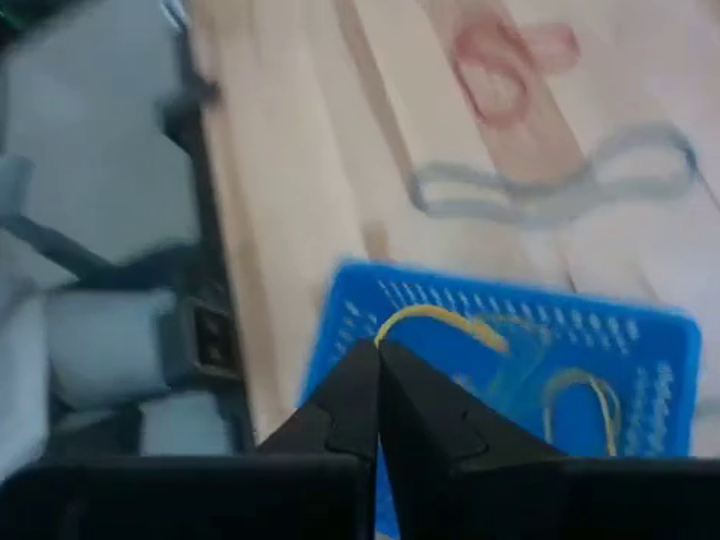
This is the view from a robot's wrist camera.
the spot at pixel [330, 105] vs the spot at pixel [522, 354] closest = the spot at pixel [522, 354]
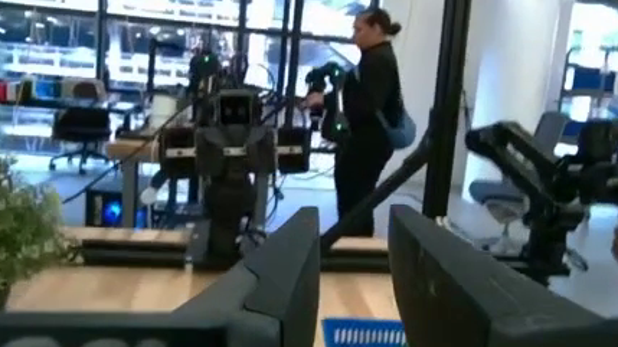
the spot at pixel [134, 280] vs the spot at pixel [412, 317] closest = the spot at pixel [412, 317]
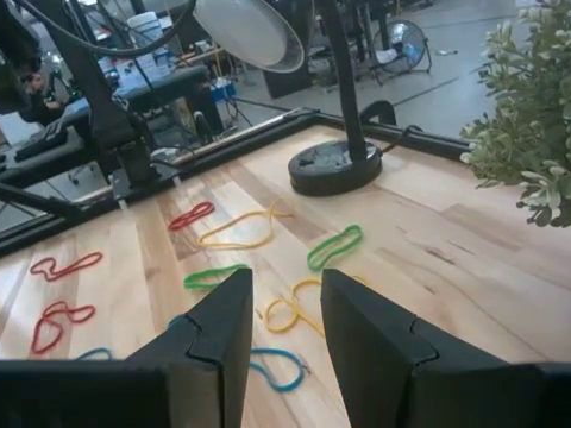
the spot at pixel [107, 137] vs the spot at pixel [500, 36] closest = the spot at pixel [500, 36]
